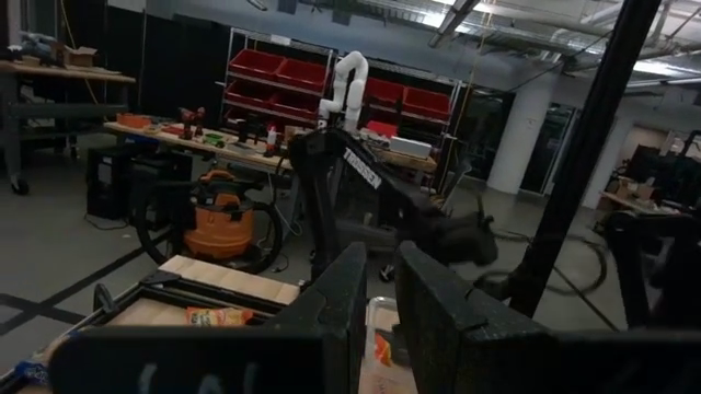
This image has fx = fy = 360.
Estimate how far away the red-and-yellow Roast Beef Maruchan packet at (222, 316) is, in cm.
64.4
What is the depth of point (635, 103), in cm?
472.5
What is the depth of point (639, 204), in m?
4.522
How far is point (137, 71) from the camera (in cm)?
422.6
